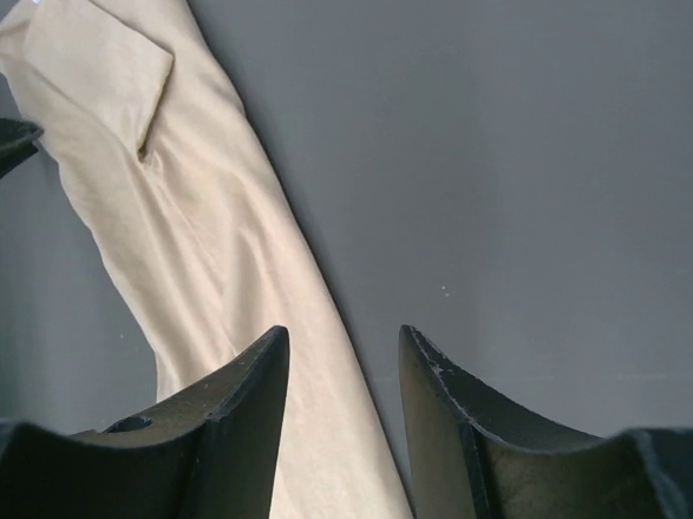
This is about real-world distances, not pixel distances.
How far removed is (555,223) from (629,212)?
0.038m

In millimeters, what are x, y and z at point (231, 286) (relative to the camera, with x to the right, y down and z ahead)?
(-89, 21, 361)

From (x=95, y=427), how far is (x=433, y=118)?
431 mm

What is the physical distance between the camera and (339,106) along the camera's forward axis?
0.322 meters

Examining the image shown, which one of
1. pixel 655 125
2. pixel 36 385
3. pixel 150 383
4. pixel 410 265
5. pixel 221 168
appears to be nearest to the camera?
pixel 655 125

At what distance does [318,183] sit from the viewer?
333mm

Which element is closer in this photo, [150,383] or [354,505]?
[354,505]

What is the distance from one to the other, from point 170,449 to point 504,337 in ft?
0.855

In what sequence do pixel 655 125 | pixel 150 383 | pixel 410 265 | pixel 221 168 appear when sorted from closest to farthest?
pixel 655 125
pixel 410 265
pixel 221 168
pixel 150 383

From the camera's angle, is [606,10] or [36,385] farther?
[36,385]

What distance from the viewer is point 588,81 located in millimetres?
258

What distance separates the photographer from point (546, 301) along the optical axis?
0.891 ft

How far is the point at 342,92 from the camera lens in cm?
32.1

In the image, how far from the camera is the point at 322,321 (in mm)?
333

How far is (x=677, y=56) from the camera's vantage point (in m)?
0.240

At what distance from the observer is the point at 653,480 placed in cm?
3.1

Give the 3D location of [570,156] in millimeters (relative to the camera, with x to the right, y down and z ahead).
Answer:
(129, -59, 263)

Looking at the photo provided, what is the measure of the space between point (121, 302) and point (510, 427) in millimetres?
426

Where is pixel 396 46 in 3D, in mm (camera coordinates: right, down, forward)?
(33, -139, 304)

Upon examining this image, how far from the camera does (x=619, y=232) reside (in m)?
0.254

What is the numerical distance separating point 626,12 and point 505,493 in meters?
0.287

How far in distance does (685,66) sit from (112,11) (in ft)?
1.376
